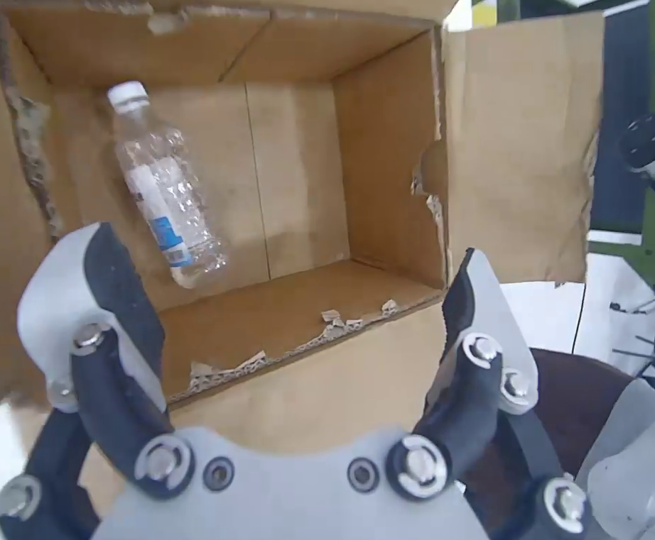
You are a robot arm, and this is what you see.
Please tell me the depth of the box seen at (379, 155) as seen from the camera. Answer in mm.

Maybe 359 mm.

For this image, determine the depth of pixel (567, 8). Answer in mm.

It's about 904 mm away.

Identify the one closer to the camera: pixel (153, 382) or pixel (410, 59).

Pixel (153, 382), by the look of it.

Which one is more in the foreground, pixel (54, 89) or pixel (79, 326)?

Pixel (79, 326) is nearer.

